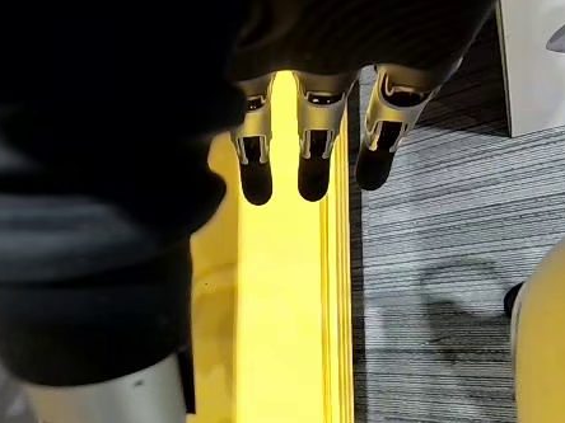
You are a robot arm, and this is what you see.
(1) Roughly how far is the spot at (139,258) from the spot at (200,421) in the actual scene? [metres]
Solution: 0.531 metres
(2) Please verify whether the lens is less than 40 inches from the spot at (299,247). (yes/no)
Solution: Yes
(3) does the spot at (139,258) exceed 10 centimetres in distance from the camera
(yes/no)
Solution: No
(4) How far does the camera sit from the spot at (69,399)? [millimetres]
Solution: 59 millimetres
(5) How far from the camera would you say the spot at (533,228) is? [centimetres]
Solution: 51.4 centimetres
